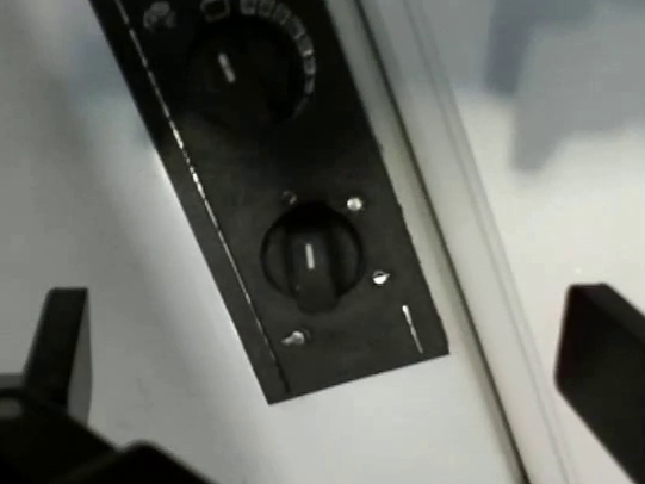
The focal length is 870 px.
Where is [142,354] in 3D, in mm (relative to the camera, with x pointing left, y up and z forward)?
(45, -28, 216)

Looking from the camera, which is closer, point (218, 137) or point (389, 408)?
point (218, 137)

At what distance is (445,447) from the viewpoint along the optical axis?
0.819ft

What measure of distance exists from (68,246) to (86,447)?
0.339 ft

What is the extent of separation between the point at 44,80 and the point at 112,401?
0.256ft

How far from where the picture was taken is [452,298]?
0.774 feet

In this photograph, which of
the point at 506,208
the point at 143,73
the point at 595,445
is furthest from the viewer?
the point at 595,445

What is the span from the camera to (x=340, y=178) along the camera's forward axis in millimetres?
216

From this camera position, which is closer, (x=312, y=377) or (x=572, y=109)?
(x=572, y=109)

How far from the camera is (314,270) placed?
0.715ft

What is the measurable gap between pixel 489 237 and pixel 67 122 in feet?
0.359

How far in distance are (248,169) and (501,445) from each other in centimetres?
10.5

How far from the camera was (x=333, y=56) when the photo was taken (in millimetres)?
205

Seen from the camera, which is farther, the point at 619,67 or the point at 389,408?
the point at 389,408

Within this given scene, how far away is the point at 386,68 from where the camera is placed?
0.700ft

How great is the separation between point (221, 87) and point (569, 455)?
0.142 meters

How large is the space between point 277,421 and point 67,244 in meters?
0.081

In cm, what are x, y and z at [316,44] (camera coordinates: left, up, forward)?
(0.2, 4.6, 20.4)

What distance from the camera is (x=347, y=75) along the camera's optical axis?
20.8 centimetres

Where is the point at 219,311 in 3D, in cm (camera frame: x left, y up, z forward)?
(2.7, -1.8, 22.8)

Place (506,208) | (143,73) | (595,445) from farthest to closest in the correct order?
(595,445)
(506,208)
(143,73)

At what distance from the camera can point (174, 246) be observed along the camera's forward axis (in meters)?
0.220

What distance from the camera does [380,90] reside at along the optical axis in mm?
214
